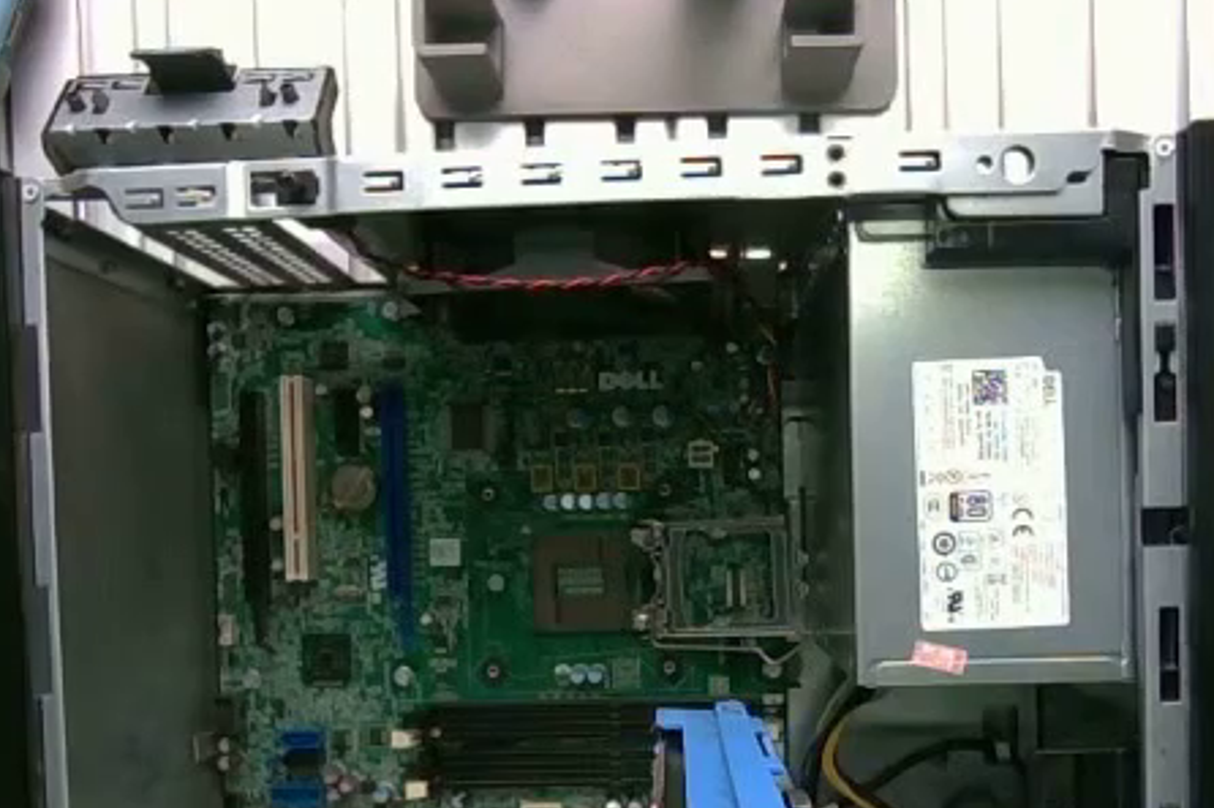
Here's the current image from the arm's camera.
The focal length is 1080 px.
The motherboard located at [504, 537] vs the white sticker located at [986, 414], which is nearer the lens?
The white sticker.
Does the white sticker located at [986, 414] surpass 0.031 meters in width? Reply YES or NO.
YES.
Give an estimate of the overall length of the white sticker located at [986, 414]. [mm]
About 77 millimeters.
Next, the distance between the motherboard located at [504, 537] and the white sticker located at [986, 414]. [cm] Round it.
About 22 centimeters.
